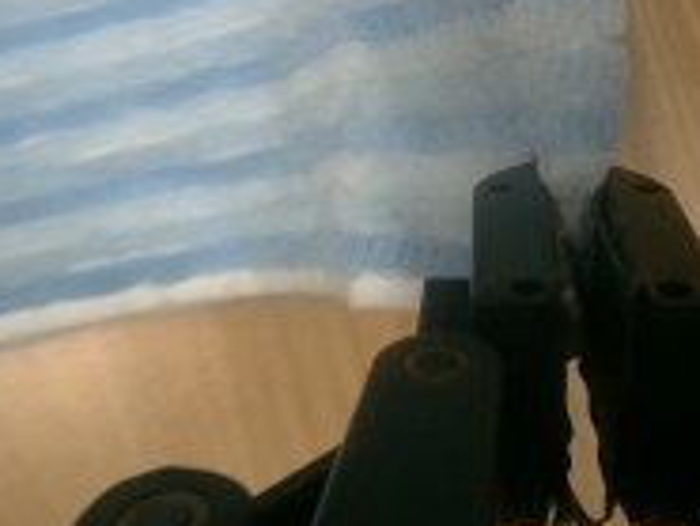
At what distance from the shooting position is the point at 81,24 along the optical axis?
0.191 m

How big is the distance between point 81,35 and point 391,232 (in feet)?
0.268

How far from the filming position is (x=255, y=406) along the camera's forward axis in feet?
0.694

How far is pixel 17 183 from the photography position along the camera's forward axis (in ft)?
0.647

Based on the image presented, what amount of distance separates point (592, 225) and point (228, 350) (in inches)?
5.08

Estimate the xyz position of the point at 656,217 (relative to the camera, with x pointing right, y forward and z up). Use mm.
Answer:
(34, 88, 5)

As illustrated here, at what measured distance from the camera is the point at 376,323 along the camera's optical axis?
20.9 centimetres

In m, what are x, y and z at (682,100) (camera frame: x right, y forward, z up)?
(0.087, 0.204, 0.043)

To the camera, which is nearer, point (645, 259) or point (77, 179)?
point (645, 259)

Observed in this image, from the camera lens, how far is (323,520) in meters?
0.058

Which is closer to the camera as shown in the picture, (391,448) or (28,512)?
(391,448)

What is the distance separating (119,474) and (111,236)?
0.190ft

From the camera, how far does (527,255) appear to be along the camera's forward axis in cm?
8.4

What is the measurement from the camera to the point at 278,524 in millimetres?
68

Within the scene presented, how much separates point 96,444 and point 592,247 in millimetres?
152

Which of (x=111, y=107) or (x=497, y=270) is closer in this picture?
(x=497, y=270)

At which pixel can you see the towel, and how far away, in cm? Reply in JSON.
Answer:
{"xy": [157, 13], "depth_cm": 19.2}

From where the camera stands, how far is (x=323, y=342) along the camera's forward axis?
209 millimetres
